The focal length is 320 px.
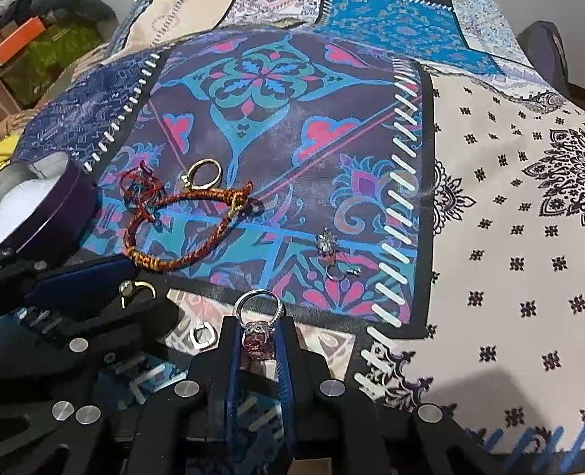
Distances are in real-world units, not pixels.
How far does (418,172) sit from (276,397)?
12.5 centimetres

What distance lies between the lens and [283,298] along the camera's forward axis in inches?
5.14

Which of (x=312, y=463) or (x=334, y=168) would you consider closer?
(x=312, y=463)

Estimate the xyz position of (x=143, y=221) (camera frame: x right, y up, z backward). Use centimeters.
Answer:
(-8.1, 0.9, -16.0)

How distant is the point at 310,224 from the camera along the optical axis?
0.497ft

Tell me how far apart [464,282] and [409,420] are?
0.07 m

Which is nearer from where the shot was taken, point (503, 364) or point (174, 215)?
point (503, 364)

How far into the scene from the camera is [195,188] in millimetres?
166

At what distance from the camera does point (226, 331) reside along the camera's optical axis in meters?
0.10

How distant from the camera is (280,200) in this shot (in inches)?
6.26

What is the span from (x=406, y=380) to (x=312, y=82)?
0.544ft

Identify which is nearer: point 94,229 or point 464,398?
point 464,398

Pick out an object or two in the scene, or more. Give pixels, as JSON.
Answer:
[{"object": "silver ring", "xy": [259, 314]}]

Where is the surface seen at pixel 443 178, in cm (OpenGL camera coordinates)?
(7.7, 3.0, -14.6)

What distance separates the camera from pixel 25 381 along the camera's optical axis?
6.1 centimetres

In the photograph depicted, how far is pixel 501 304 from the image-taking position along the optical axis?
9.6cm

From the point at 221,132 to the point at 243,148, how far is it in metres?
0.02

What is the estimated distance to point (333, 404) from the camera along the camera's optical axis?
0.07m
